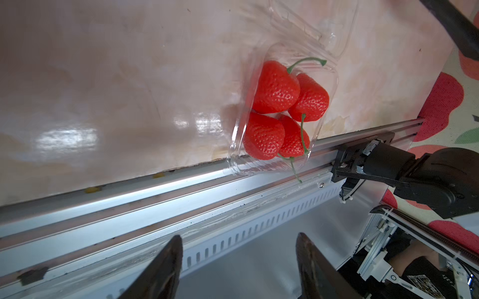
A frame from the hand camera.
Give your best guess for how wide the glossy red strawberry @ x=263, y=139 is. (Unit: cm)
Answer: 3.2 cm
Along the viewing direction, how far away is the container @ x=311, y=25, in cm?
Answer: 15.7 cm
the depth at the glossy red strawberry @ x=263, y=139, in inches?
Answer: 5.3 in
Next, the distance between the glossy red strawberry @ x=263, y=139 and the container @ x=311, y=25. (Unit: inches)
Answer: 4.5 in
